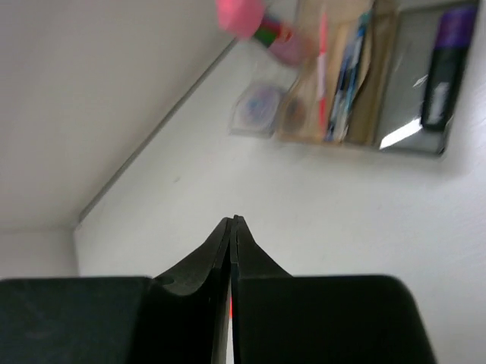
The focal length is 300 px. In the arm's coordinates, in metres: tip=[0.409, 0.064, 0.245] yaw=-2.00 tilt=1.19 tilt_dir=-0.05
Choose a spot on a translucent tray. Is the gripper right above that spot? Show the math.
Translucent tray: pixel (357, 141)
Where the gripper would land: (384, 226)
Error right in the picture ≈ -0.016 m
Error up in the picture ≈ 0.092 m
Picture right, in the arm's axes = (cos(yaw), sin(yaw)) = (cos(-2.00), sin(-2.00)) = (-0.416, -0.909)
Picture up, in the arm's axes = (-sin(yaw), cos(yaw)) = (0.909, -0.416)
Move = error right × picture right + error up × picture up = -0.016 × (-0.416, -0.909) + 0.092 × (0.909, -0.416) = (0.090, -0.024) m
New position = tip + move = (0.409, 0.064) + (0.090, -0.024) = (0.499, 0.040) m
Length of the move = √(0.090² + (-0.024)²) = 0.093 m
Lined up (within 0.02 m)? 0.093 ≥ 0.02, so no
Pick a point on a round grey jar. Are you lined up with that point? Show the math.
Round grey jar: pixel (258, 106)
Where the gripper would land: (384, 226)
Error right in the picture ≈ -0.109 m
Error up in the picture ≈ 0.144 m
Picture right, in the arm's axes = (cos(yaw), sin(yaw)) = (cos(-2.00), sin(-2.00)) = (-0.416, -0.909)
Picture up, in the arm's axes = (-sin(yaw), cos(yaw)) = (0.909, -0.416)
Move = error right × picture right + error up × picture up = -0.109 × (-0.416, -0.909) + 0.144 × (0.909, -0.416) = (0.176, 0.039) m
New position = tip + move = (0.409, 0.064) + (0.176, 0.039) = (0.585, 0.103) m
Length of the move = √(0.176² + 0.039²) = 0.180 m
Lined up (within 0.02 m)? 0.180 ≥ 0.02, so no
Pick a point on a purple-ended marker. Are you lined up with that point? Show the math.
Purple-ended marker: pixel (444, 69)
Where the gripper would land: (384, 226)
Error right in the picture ≈ 0.073 m
Error up in the picture ≈ 0.137 m
Picture right, in the arm's axes = (cos(yaw), sin(yaw)) = (cos(-2.00), sin(-2.00)) = (-0.416, -0.909)
Picture up, in the arm's axes = (-sin(yaw), cos(yaw)) = (0.909, -0.416)
Move = error right × picture right + error up × picture up = 0.073 × (-0.416, -0.909) + 0.137 × (0.909, -0.416) = (0.094, -0.123) m
New position = tip + move = (0.409, 0.064) + (0.094, -0.123) = (0.503, -0.059) m
Length of the move = √(0.094² + (-0.123)²) = 0.155 m
Lined up (within 0.02 m)? 0.155 ≥ 0.02, so no
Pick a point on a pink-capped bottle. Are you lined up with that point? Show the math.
Pink-capped bottle: pixel (241, 15)
Where the gripper would land: (384, 226)
Error right in the picture ≈ -0.069 m
Error up in the picture ≈ 0.204 m
Picture right, in the arm's axes = (cos(yaw), sin(yaw)) = (cos(-2.00), sin(-2.00)) = (-0.416, -0.909)
Picture up, in the arm's axes = (-sin(yaw), cos(yaw)) = (0.909, -0.416)
Move = error right × picture right + error up × picture up = -0.069 × (-0.416, -0.909) + 0.204 × (0.909, -0.416) = (0.214, -0.022) m
New position = tip + move = (0.409, 0.064) + (0.214, -0.022) = (0.623, 0.042) m
Length of the move = √(0.214² + (-0.022)²) = 0.215 m
Lined up (within 0.02 m)? 0.215 ≥ 0.02, so no
